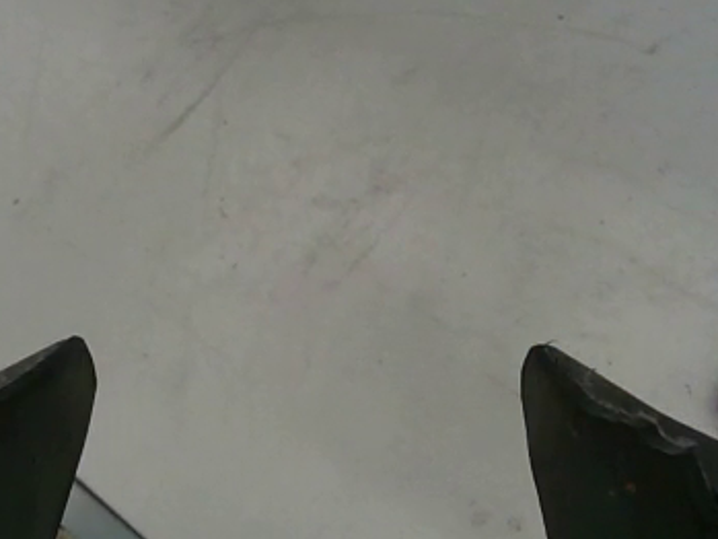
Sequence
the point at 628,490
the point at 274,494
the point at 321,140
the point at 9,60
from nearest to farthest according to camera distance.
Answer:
the point at 628,490 → the point at 274,494 → the point at 321,140 → the point at 9,60

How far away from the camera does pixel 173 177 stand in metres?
0.455

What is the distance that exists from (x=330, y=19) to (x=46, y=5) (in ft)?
0.666

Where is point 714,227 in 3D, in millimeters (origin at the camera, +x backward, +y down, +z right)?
(-372, -19, 163)

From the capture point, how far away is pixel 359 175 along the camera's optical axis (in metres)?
0.427

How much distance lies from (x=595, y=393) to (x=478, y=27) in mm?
358

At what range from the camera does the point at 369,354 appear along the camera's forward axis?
1.284 ft

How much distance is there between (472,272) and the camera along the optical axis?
15.47 inches

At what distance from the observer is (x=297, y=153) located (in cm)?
44.0

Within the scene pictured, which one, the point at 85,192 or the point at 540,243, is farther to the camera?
the point at 85,192

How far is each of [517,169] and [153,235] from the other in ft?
0.656

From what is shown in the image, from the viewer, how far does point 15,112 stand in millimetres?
503

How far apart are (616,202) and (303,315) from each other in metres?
0.162

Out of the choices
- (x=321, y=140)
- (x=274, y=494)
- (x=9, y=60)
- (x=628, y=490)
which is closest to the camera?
(x=628, y=490)

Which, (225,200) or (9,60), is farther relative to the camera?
(9,60)

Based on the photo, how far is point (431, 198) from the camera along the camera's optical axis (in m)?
0.412

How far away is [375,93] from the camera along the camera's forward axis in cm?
44.2

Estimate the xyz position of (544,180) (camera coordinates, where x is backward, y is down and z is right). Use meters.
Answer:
(-0.401, -0.044, 0.091)

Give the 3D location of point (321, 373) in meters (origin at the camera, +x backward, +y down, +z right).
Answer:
(-0.394, 0.051, -0.018)

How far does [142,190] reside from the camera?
0.458 meters

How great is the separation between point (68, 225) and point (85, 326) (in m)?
0.065

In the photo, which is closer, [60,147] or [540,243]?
[540,243]

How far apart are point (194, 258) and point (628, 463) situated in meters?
0.360
